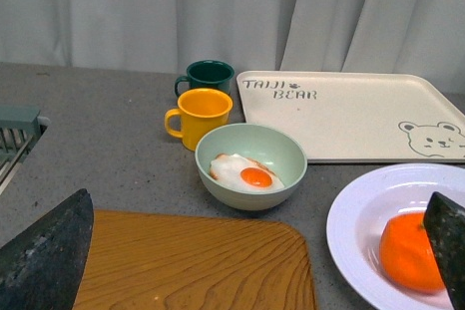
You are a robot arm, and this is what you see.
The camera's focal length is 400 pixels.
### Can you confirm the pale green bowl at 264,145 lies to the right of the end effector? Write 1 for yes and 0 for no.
1

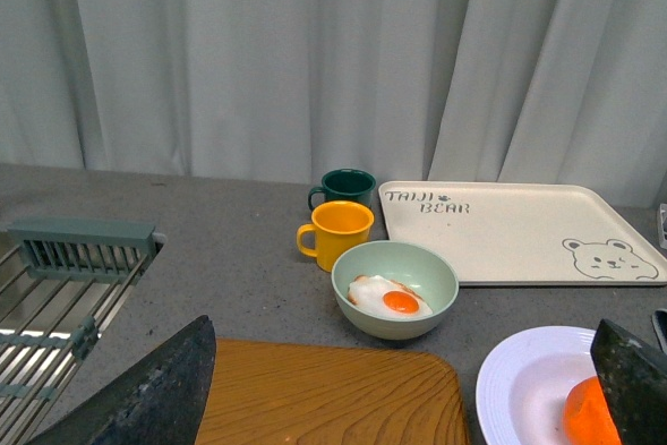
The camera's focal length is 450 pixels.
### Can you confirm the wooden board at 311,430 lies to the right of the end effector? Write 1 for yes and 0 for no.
0

